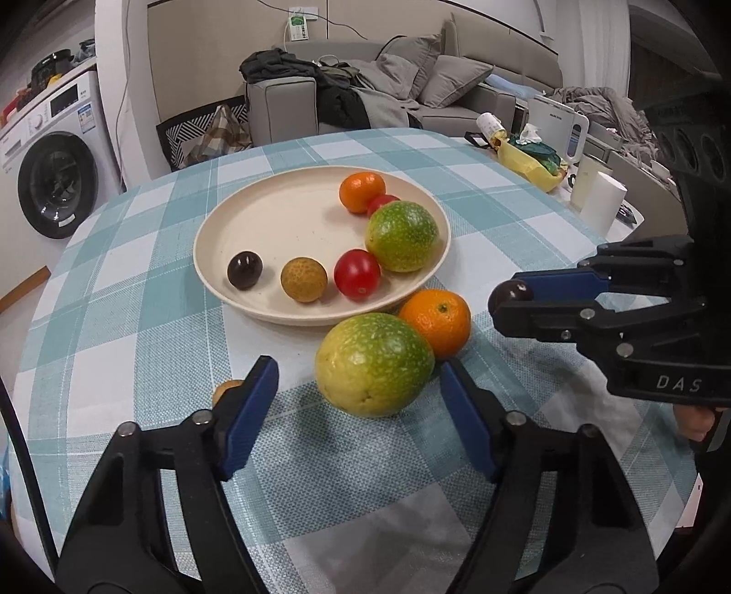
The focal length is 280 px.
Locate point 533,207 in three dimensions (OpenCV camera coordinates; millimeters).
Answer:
(251, -115, 336)

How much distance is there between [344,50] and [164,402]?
193.7 cm

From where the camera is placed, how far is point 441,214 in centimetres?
23.7

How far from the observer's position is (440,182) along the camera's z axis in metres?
0.363

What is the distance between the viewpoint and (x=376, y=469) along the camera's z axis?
0.421ft

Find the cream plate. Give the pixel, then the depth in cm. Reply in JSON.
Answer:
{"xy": [273, 220], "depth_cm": 27.7}

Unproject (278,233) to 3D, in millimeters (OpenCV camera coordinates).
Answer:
(-79, -53, 263)

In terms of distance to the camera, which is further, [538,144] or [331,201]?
[538,144]

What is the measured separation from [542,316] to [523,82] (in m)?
3.232

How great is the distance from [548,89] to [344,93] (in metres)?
2.942

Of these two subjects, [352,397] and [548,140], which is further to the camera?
[548,140]

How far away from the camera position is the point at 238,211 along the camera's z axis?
27.4cm

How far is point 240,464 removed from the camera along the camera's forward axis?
6.7 cm

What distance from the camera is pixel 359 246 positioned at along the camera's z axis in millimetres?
252

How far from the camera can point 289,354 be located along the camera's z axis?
18.0 centimetres

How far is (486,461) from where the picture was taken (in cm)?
6.5

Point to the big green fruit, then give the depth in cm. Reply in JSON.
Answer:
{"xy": [374, 364], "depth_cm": 11.9}

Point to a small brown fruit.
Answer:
[221,391]

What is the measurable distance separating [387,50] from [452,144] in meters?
1.388
